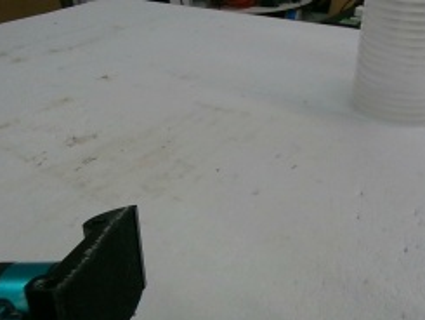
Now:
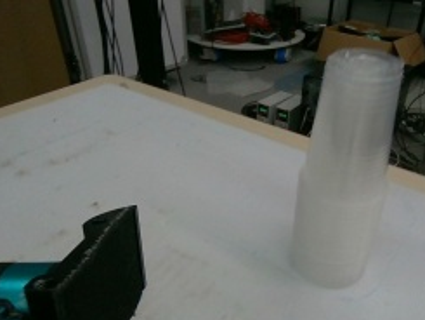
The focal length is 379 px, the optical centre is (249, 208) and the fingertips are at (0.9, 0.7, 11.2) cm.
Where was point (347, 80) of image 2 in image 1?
out of view
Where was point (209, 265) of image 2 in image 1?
[250, 114]
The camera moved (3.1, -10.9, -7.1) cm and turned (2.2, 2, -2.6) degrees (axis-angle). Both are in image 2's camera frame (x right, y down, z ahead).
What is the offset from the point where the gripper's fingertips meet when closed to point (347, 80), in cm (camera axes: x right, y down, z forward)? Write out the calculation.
Same point in image 1: out of view, so can't triangulate
Depth by eye ≈ 23.6 cm
Right of the camera = (x − centre x) × depth ÷ focal length = (347 − 249) × 23.6 ÷ 379 = 6.1 cm
Down from the camera = (y − centre y) × depth ÷ focal length = (80 − 208) × 23.6 ÷ 379 = -8.0 cm
Offset = (right, down, depth) − fingertips = (6.1, -8.0, 23.6) − (0.9, 0.7, 11.2) = (5.2, -8.7, 12.4) cm
Is that point where the fingertips would close? no
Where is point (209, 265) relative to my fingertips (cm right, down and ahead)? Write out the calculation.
Same point in image 1: (250, 114)
Lens distortion: small
Corrected for the turn = (250, 114) rotated by (-2.2, -2, 2.6) degrees = (241, 129)
Parallax in y = 129 − 265 = -136 px
Pixels from centre = 129 − 208 = -79 px
Depth = (focal length × move down − pixels from centre × move ahead) ÷ parallax = (379 × (-10.9) − (-79) × (-7.1)) ÷ (-136) = (-4131.1 − 560.9) ÷ (-136) = -4692 ÷ (-136) = 34.5 cm
Right of the camera = (x − centre x) × depth ÷ focal length = (209 − 249) × 34.5 ÷ 379 = -3.6 cm
Down from the camera = (y − centre y) × depth ÷ focal length = (265 − 208) × 34.5 ÷ 379 = 5.2 cm
Offset = (right, down, depth) − fingertips = (-3.6, 5.2, 34.5) − (0.9, 0.7, 11.2) = (-4.5, 4.5, 23.3) cm
Is that point where the fingertips would close? no
